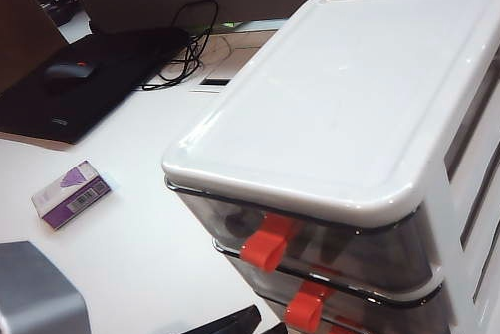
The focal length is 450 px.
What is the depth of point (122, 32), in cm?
89.3
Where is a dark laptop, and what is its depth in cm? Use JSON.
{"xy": [71, 88], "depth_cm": 76.8}
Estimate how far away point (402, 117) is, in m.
0.179
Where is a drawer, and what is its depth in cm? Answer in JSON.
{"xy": [378, 148], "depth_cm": 17.1}
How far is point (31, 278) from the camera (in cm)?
13.4
